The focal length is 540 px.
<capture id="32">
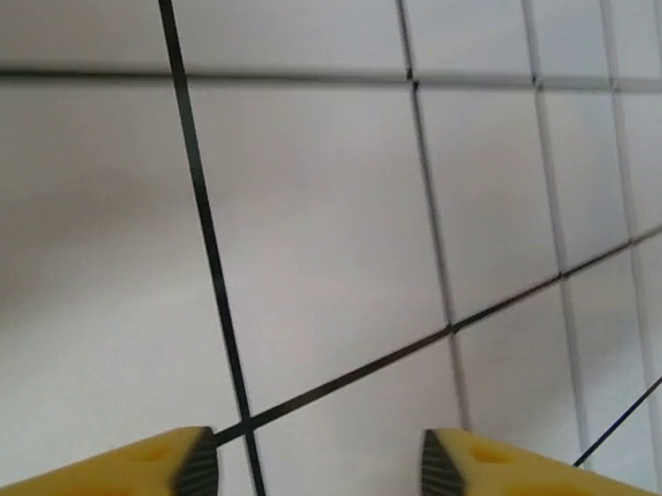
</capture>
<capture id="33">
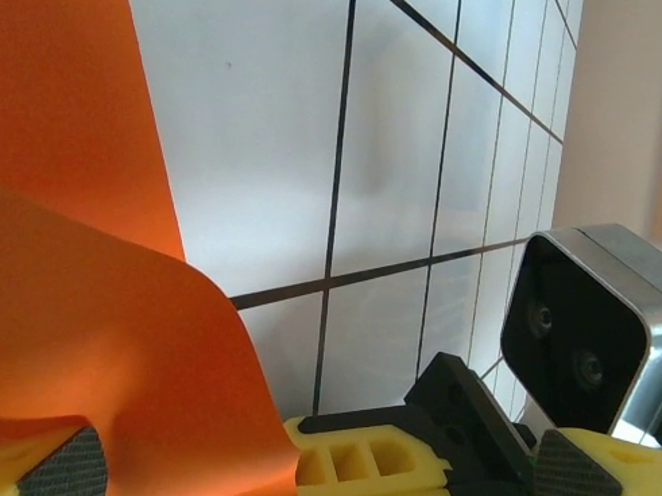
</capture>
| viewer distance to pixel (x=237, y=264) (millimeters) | 135 |
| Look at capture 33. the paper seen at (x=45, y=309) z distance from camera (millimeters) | 79 |
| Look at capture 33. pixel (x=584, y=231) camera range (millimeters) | 132 |
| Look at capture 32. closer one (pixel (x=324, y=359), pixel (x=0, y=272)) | pixel (x=0, y=272) |
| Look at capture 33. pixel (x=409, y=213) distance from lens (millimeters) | 232 |
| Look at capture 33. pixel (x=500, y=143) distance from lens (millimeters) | 354 |
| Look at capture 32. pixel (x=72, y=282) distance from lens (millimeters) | 124 |
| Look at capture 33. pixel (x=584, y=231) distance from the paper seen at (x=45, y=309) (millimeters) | 119 |
